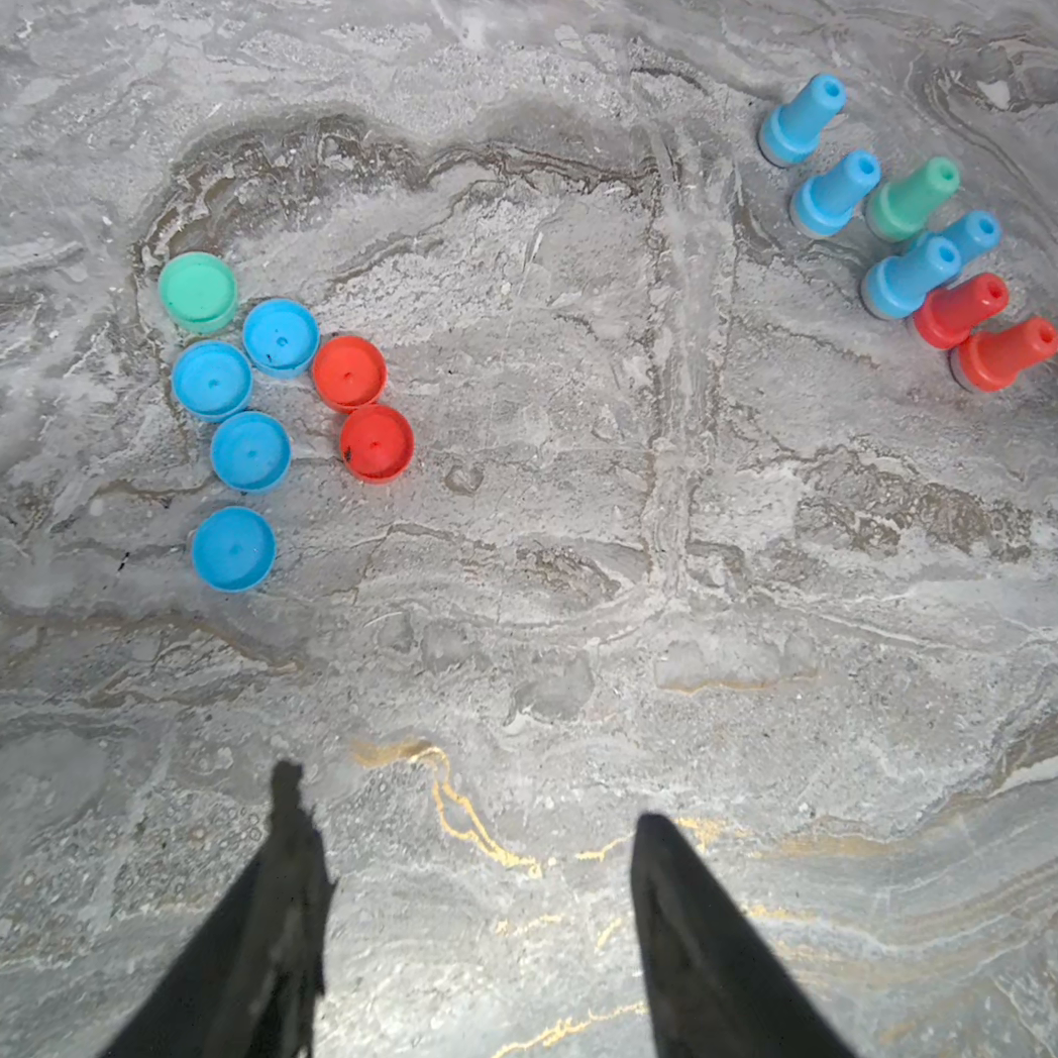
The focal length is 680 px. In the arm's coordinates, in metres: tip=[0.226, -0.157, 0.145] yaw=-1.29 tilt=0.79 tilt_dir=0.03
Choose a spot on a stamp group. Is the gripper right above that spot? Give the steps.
Stamp group: at (910, 198)
Going straight down, the gripper lands at: (380, 760)
Gap right in the picture ≈ 0.226 m
Gap up in the picture ≈ 0.218 m
Picture right, in the arm's axes = (cos(yaw), sin(yaw)) = (cos(-1.29), sin(-1.29)) = (0.277, -0.961)
Picture up, in the arm's axes = (-sin(yaw), cos(yaw)) = (0.961, 0.277)
Move = gap right * picture right + gap up * picture up = 0.226 * (0.277, -0.961) + 0.218 * (0.961, 0.277) = (0.272, -0.157) m
New position = tip + move = (0.226, -0.157) + (0.272, -0.157) = (0.498, -0.314) m
Distance to move = sqrt(0.272^2 + (-0.157)^2) = 0.314 m
Lined up (within 0.02 m)? 0.314 >= 0.02, so no
